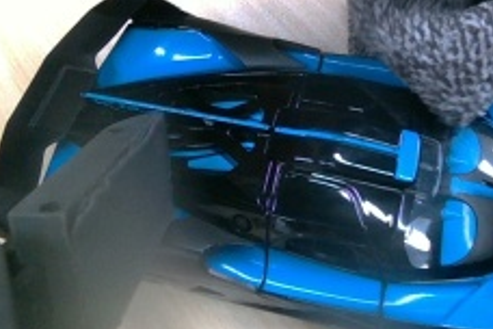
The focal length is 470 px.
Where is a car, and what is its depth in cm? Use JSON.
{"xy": [353, 221], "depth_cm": 9.4}
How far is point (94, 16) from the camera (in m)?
0.121
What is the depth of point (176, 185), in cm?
9.4
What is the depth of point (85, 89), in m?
0.110
